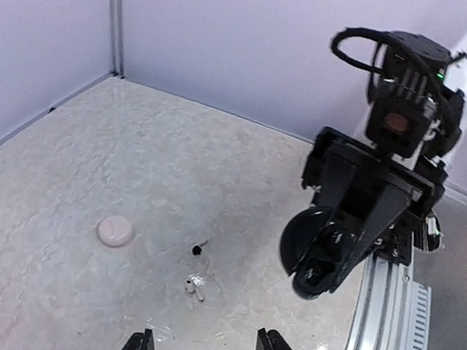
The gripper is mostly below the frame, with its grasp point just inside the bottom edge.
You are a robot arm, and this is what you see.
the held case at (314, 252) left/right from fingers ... right: 61 mm
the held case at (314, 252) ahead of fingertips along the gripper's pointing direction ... 70 mm
